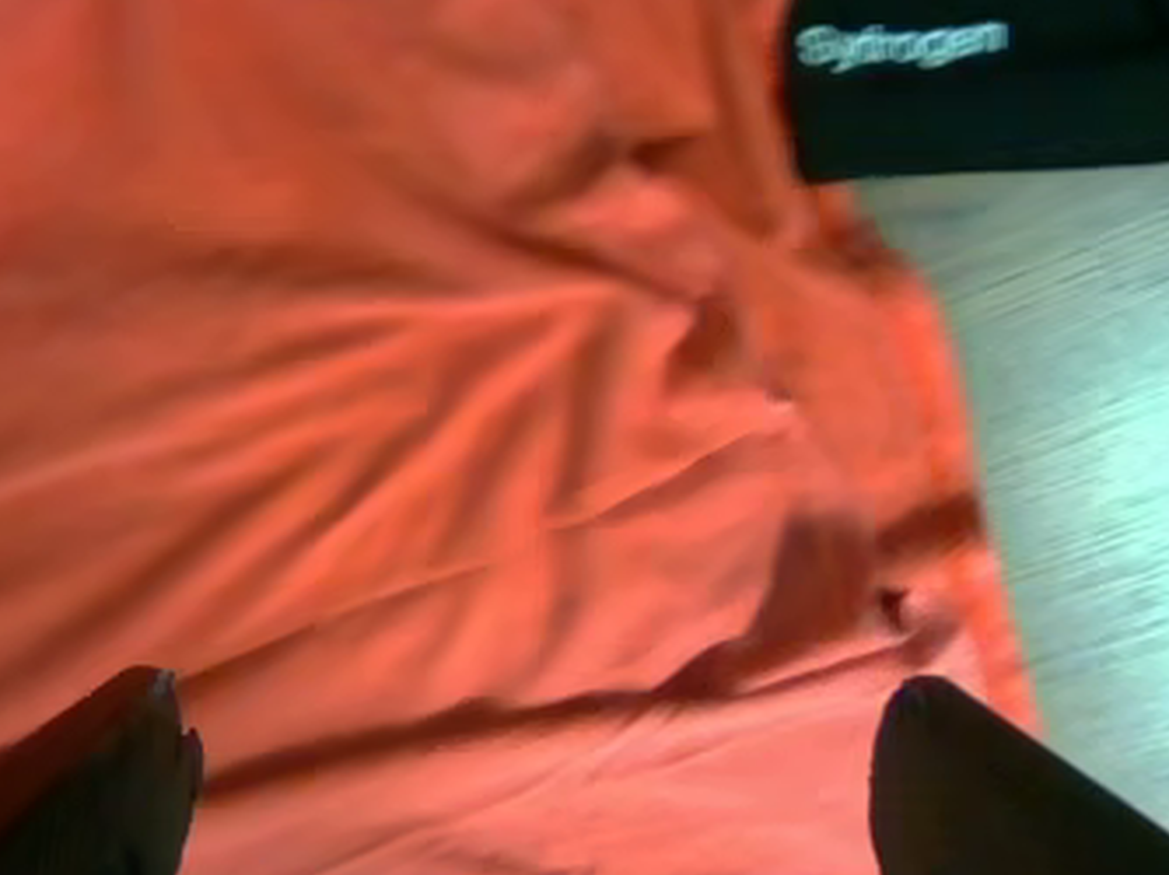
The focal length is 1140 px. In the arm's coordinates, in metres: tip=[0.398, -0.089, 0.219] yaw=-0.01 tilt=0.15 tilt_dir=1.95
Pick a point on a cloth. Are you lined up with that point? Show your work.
Cloth: pixel (138, 260)
Going straight down, the gripper lands at: (582, 207)
Error right in the image ≈ -0.125 m
Error up in the image ≈ -0.016 m
Image right, in the arm's axes = (cos(yaw), sin(yaw)) = (cos(-0.01), sin(-0.01)) = (1.000, -0.010)
Image up, in the arm's axes = (-sin(yaw), cos(yaw)) = (0.010, 1.000)
Move = error right × image right + error up × image up = -0.125 × (1.000, -0.010) + (-0.016) × (0.010, 1.000) = (-0.125, -0.015) m
New position = tip + move = (0.398, -0.089) + (-0.125, -0.015) = (0.273, -0.104) m
Distance to move = √((-0.125)² + (-0.015)²) = 0.126 m
Lined up (within 0.02 m)? 0.126 ≥ 0.02, so no
